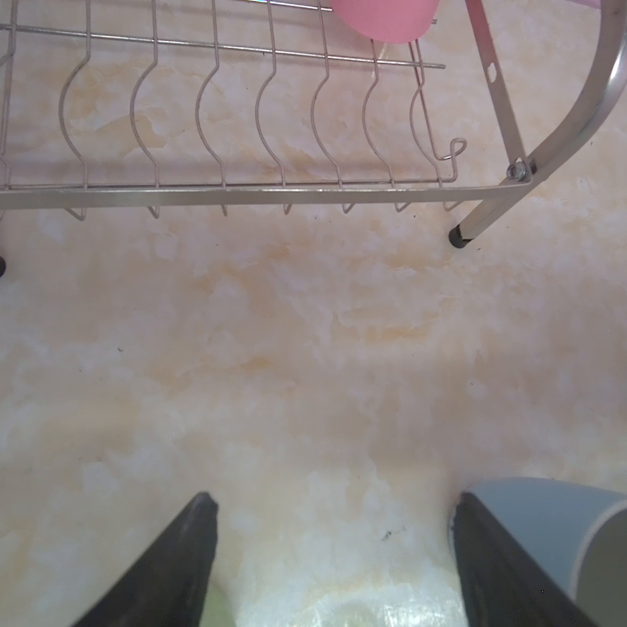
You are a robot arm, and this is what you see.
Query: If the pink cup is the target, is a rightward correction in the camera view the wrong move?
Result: No.
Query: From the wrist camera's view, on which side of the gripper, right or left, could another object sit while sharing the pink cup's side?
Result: Right.
